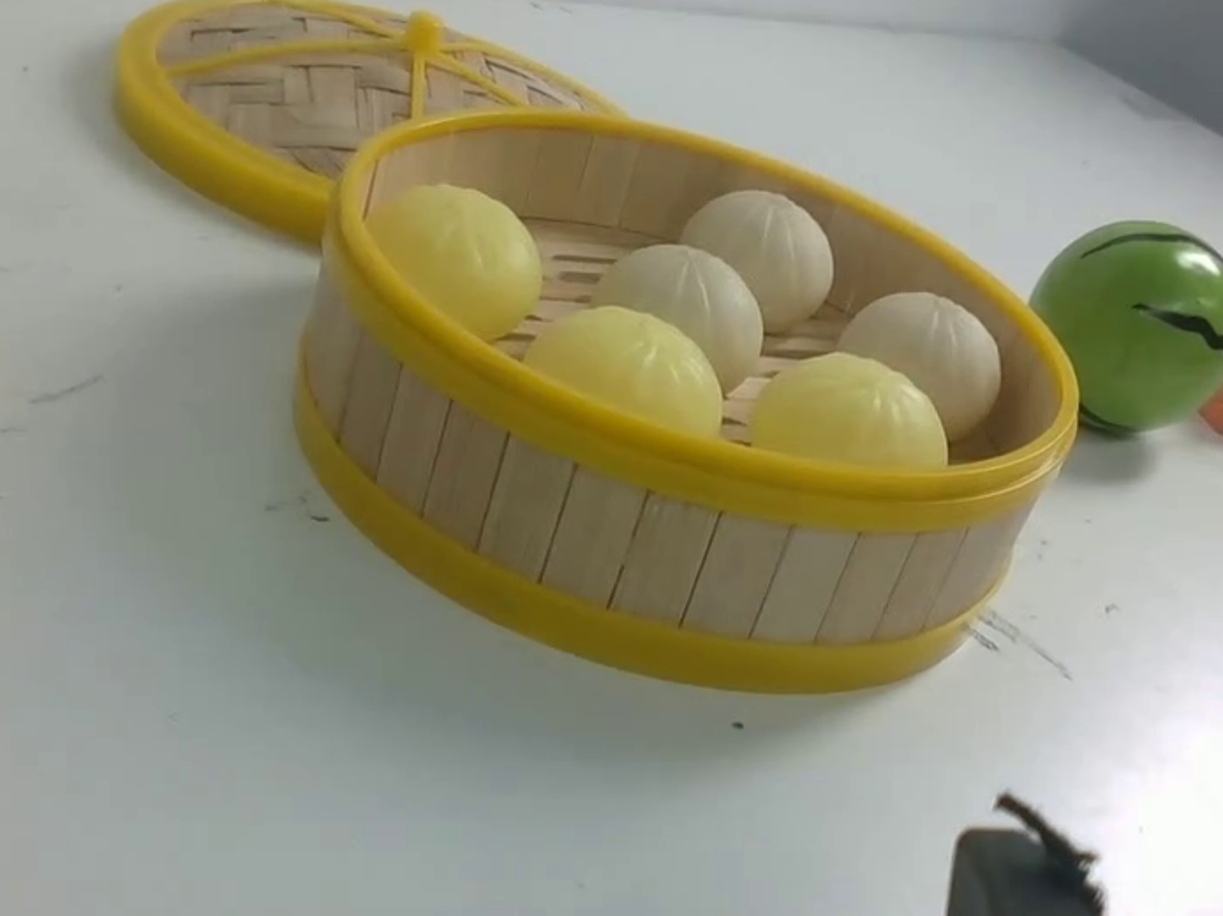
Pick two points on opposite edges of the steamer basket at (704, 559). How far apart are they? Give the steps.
Actual span ~ 19.8 cm
Edges: (317, 284), (1021, 526)
Span in pixels = sqrt((1021 - 317)**2 + (526 - 284)**2) = 744 px
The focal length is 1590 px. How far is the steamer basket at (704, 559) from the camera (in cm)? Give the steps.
Distance from the camera = focal length * actual span / span in pixels = 1590 * 19.8 / 744 = 42.3 cm
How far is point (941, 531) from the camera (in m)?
0.402
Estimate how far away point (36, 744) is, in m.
0.327
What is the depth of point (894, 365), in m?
0.472
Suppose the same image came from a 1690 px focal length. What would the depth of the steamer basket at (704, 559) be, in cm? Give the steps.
Distance from the camera = focal length * actual span / span in pixels = 1690 * 19.8 / 744 = 45.0 cm
